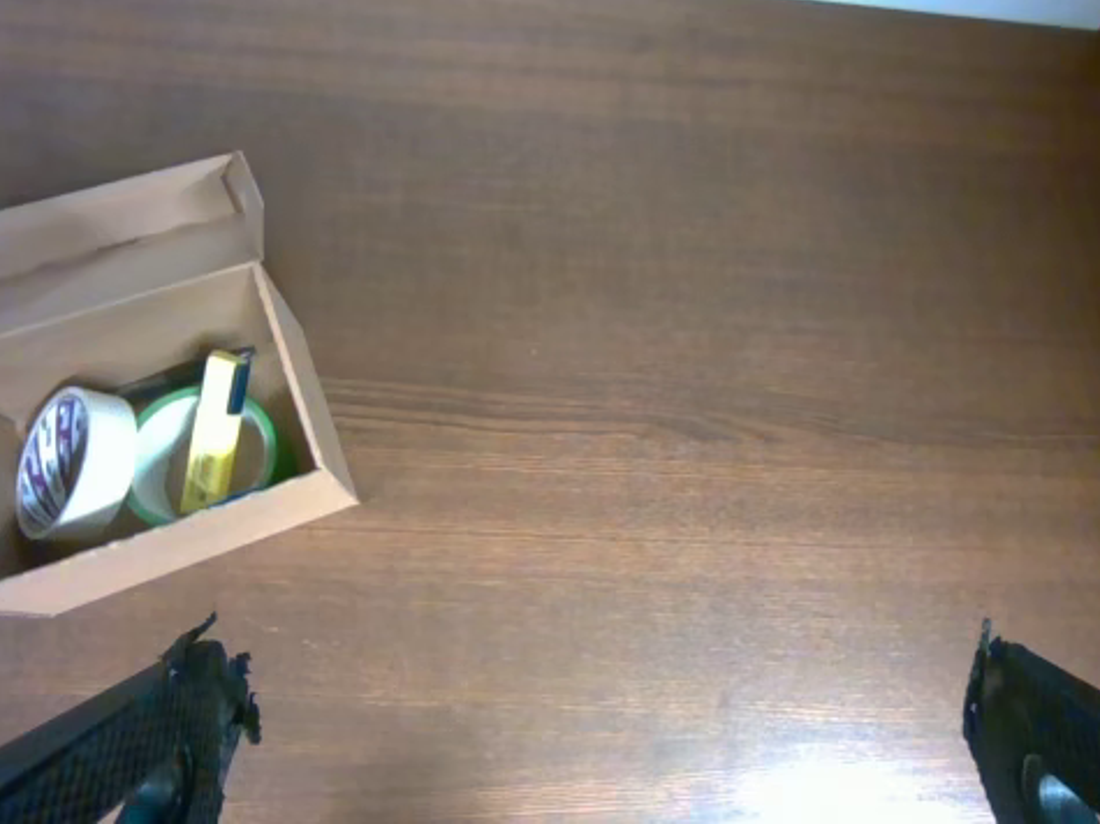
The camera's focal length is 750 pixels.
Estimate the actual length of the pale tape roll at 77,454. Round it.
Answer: 9 centimeters
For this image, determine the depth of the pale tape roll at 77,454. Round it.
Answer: 42 centimeters
